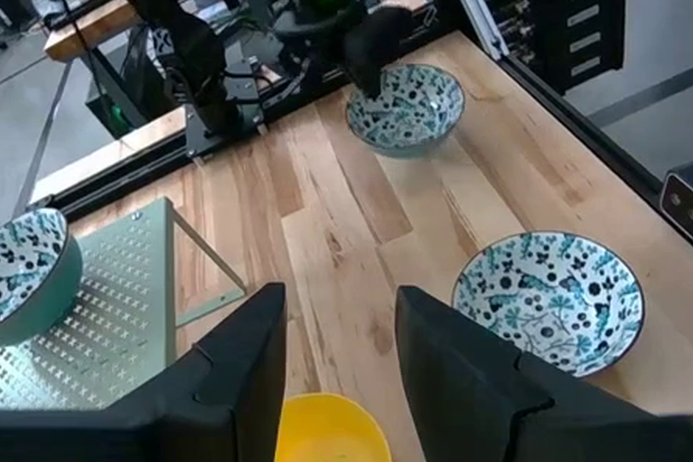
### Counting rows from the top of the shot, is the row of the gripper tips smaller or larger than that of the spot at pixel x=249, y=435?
smaller

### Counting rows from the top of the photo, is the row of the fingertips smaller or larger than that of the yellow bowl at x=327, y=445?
smaller

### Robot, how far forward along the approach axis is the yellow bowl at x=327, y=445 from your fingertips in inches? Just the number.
8.9

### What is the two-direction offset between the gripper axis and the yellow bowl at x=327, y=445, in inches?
right by 0.3; down by 10.0

